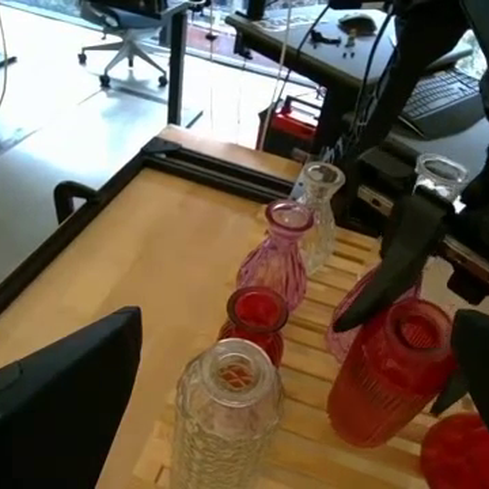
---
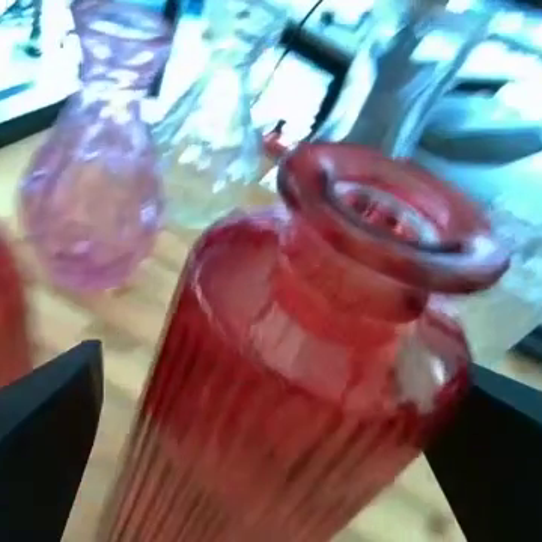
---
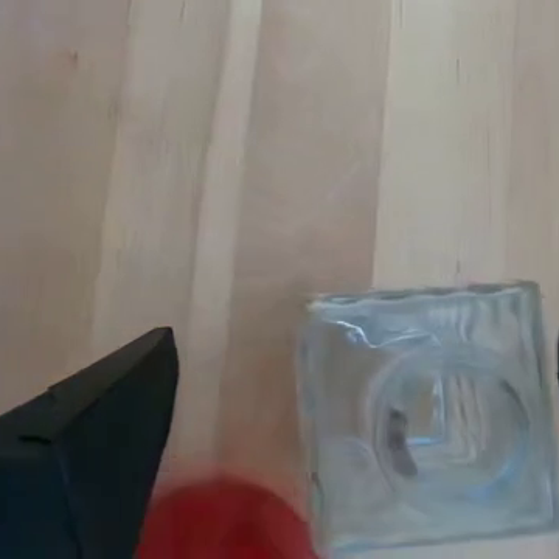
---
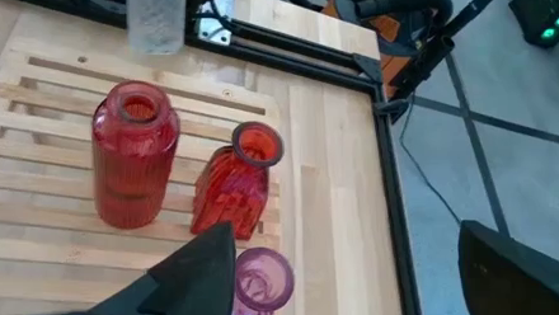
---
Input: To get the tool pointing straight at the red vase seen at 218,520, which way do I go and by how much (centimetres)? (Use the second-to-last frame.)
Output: It needs 4.2 cm left and 7.4 cm down.
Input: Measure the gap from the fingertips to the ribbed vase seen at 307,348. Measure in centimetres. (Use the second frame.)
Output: About 4.0 cm.
